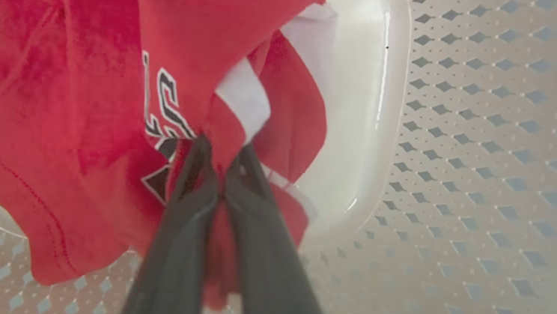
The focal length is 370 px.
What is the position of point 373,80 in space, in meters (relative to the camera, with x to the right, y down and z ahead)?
(0.059, -0.049, 0.241)

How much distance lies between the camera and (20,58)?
159 mm

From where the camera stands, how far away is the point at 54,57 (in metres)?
0.161

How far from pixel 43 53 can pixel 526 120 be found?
22.3 centimetres

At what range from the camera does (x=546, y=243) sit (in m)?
0.164

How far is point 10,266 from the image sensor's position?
17.1 cm

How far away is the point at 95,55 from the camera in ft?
0.495

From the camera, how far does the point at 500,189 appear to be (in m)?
0.184

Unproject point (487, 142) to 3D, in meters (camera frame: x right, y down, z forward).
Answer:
(0.100, -0.008, 0.193)

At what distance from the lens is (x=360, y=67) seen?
238 mm

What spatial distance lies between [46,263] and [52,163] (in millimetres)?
51

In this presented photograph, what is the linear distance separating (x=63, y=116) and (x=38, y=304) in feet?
0.291

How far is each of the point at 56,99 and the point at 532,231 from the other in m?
0.219

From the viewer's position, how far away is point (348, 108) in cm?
24.2

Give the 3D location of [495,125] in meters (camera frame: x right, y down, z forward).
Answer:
(0.103, -0.015, 0.189)

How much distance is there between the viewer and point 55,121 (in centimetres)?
16.6

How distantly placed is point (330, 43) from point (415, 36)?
5.1 cm

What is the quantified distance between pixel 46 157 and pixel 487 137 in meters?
0.216
